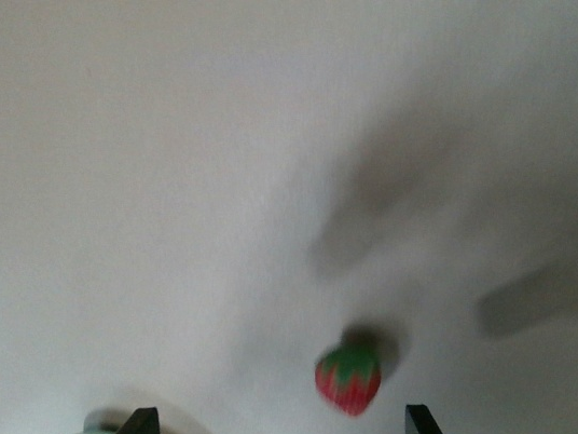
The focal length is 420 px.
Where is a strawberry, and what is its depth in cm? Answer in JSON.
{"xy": [347, 373], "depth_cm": 18.0}
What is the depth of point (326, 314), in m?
0.194
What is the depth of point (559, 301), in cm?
14.8
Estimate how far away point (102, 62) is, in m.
0.177
